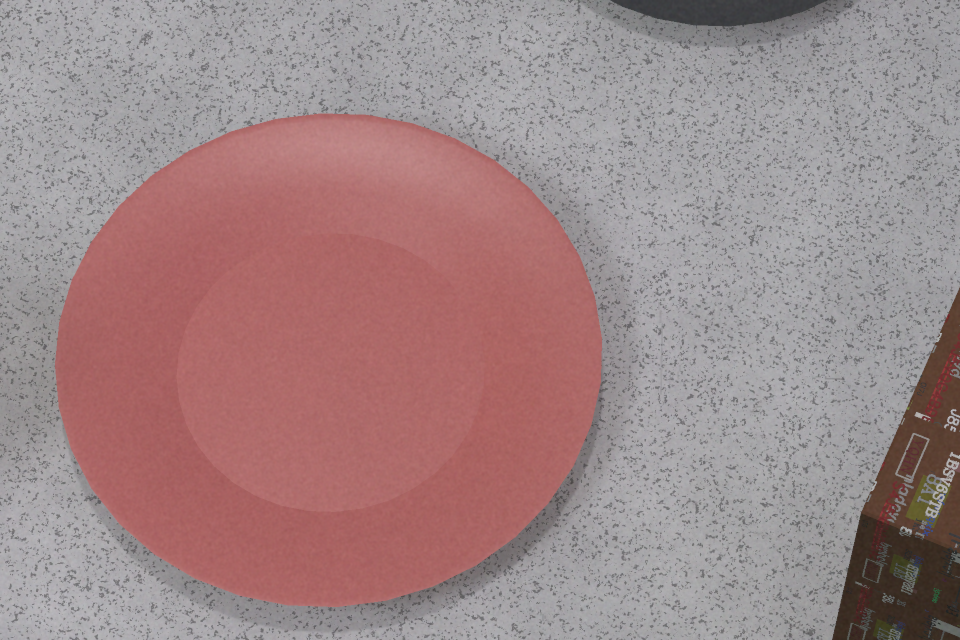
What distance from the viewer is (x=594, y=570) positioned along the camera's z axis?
1.23 metres

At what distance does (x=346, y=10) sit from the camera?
52.58 inches

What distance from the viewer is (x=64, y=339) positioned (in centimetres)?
125.4

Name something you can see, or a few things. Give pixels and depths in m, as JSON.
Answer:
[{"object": "plate", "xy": [328, 360], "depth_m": 1.266}]

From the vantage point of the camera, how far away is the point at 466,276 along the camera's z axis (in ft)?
4.19

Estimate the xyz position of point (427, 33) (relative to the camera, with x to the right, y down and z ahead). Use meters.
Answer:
(-0.020, -0.109, 1.331)

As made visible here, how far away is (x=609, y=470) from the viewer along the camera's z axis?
4.102ft

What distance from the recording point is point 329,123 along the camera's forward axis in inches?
50.87

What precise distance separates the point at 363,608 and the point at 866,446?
18.9 centimetres

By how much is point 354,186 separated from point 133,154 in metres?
0.09

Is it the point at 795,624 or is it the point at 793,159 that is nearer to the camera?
the point at 795,624

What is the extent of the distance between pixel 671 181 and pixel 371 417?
0.15m

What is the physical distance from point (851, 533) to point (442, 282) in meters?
0.17

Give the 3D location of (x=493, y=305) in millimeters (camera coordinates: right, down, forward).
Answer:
(5, -5, 1272)

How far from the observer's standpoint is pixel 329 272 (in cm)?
128.2

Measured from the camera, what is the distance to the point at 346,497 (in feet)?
4.08
